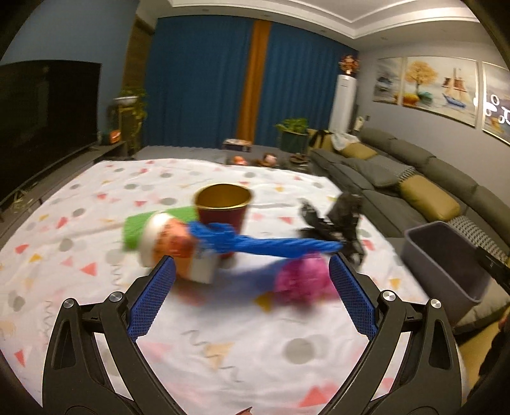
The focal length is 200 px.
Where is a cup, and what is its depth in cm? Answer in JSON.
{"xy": [220, 202], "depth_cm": 26.3}
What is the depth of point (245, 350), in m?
0.145
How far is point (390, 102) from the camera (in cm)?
196.8
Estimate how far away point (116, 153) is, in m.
1.645
